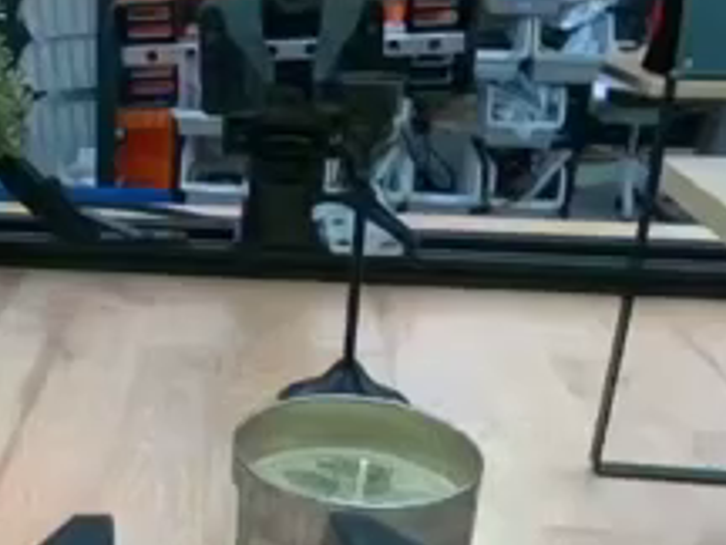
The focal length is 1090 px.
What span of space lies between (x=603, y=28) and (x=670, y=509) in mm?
2078

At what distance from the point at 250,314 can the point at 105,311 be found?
0.093m

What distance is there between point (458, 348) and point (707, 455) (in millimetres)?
158

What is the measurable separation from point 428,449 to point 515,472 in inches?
7.03

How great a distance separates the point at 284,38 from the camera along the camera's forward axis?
563mm

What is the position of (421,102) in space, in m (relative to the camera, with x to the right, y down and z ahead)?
(0.027, -0.089, 0.611)

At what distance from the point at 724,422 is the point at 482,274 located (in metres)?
0.216

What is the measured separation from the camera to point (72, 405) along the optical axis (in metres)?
0.547

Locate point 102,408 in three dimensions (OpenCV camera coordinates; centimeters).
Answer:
(-13.4, 7.0, 54.6)

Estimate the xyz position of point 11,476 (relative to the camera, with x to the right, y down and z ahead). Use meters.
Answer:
(-0.159, 0.092, 0.471)

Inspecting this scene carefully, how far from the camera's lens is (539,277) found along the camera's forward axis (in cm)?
78.8

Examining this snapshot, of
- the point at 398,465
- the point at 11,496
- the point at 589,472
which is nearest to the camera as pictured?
the point at 398,465

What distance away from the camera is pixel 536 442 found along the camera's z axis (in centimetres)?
56.5

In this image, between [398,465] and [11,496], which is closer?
[398,465]

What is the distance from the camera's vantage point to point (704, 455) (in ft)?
1.861

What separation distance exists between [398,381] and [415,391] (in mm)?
13

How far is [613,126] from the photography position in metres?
2.735

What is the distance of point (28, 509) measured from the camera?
44.5 cm

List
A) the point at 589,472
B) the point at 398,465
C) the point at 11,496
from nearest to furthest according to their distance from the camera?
the point at 398,465
the point at 11,496
the point at 589,472

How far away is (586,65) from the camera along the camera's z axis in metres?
2.433

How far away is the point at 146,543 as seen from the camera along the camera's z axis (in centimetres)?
43.5

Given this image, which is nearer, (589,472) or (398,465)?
(398,465)
